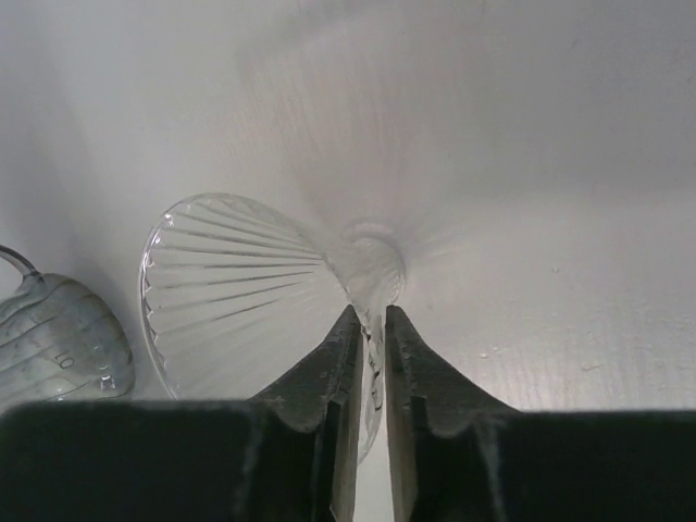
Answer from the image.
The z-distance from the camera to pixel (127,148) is 266 millimeters.
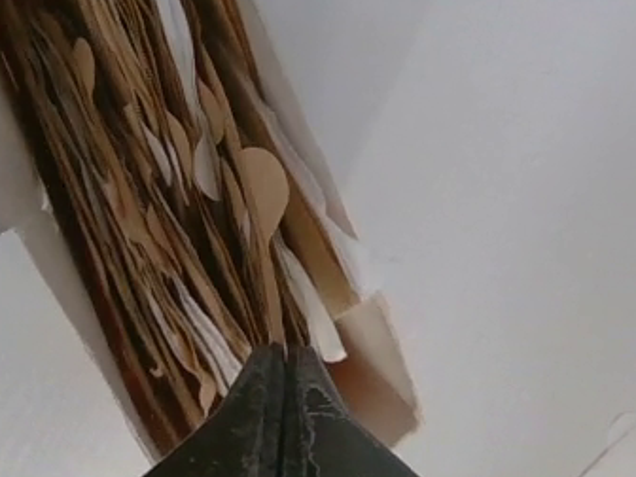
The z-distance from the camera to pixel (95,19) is 168 millimeters.
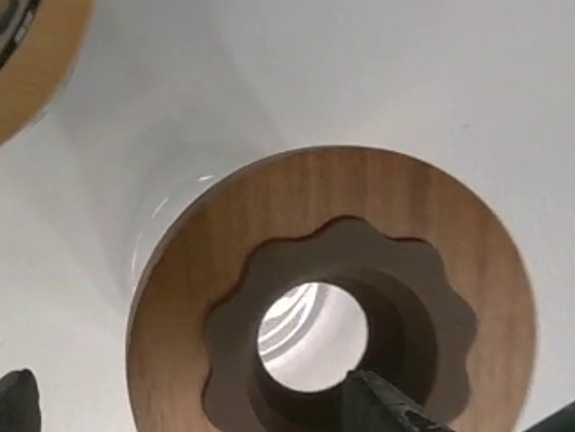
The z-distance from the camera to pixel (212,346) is 172 millimeters.
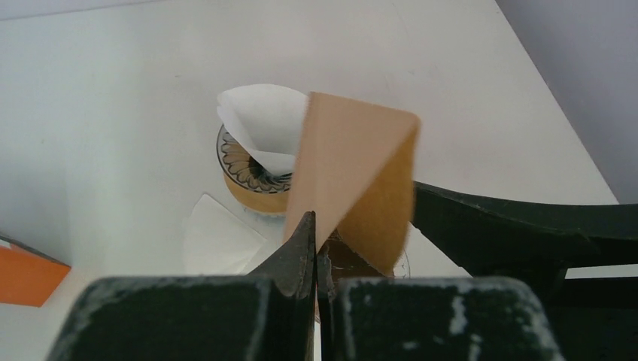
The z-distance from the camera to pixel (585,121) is 603 millimeters.
